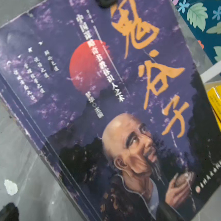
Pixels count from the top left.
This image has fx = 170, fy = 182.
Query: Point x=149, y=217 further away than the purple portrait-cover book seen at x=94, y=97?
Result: Yep.
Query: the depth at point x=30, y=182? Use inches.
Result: 5.5 in.
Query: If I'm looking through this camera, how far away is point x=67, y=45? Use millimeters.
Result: 118 mm.
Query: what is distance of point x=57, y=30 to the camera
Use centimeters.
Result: 11.4 cm.
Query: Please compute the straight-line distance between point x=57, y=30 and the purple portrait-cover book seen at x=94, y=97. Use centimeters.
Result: 5.1 cm.
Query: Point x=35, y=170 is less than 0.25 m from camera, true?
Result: Yep.
